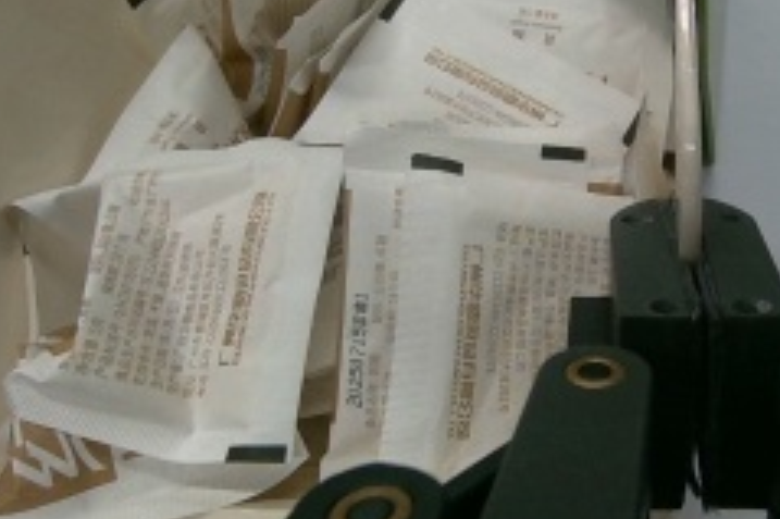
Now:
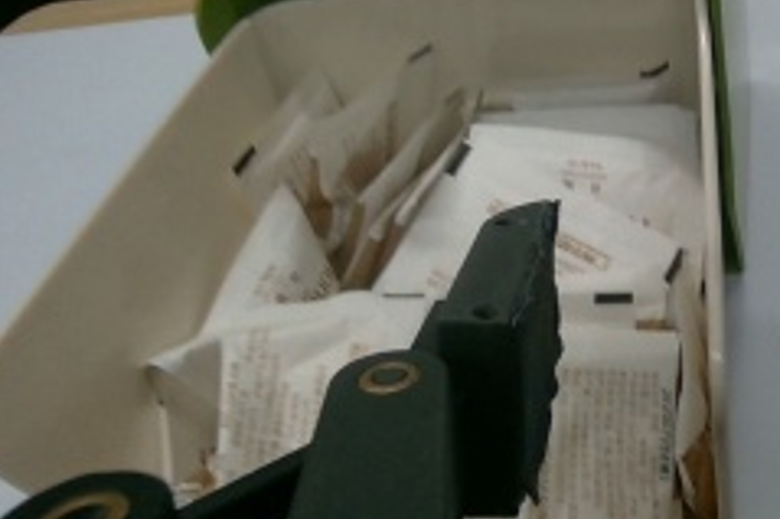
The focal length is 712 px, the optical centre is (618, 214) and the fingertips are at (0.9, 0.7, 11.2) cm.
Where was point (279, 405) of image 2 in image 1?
[167, 255]
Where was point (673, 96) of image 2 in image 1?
out of view
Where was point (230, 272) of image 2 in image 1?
[121, 117]
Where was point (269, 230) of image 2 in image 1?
[171, 74]
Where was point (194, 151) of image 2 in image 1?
out of view
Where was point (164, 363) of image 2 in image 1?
[31, 206]
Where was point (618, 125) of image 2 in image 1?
out of view
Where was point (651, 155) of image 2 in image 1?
[613, 7]
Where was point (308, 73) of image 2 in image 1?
out of view
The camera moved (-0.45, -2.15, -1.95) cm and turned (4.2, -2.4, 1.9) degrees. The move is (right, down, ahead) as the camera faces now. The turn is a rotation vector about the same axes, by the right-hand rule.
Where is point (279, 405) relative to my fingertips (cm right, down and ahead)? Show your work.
Same point in image 1: (167, 255)
Lens distortion: small
With the camera's turn undone = (167, 255) rotated by (-4.2, 2.4, -1.9) degrees = (207, 320)
Disparity in y = 320 - 405 = -85 px
Pixels from centre = 320 - 214 = 106 px
Depth = (focal length × move down - pixels from centre × move ahead) / disparity = (712 × (-2.15) - 106 × (-1.95)) / (-85) = (-1530.8 - (-206.7)) / (-85) = -1324.1 / (-85) = 15.6 cm
Right of the camera = (x - centre x) × depth / focal length = (279 - 618) × 15.6 / 712 = -7.4 cm
Down from the camera = (y - centre y) × depth / focal length = (405 - 214) × 15.6 / 712 = 4.2 cm
Offset = (right, down, depth) - fingertips = (-7.4, 4.2, 15.6) - (0.9, 0.7, 11.2) = (-8.3, 3.5, 4.4) cm
Between the fingers? no
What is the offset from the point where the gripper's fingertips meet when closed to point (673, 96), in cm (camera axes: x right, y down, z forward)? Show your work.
Same point in image 1: out of view, so can't triangulate
Estimated depth ≈ 20.8 cm
Right of the camera = (x - centre x) × depth / focal length = (673 - 618) × 20.8 / 712 = 1.6 cm
Down from the camera = (y - centre y) × depth / focal length = (96 - 214) × 20.8 / 712 = -3.4 cm
Offset = (right, down, depth) - fingertips = (1.6, -3.4, 20.8) - (0.9, 0.7, 11.2) = (0.7, -4.1, 9.6) cm
Between the fingers? no
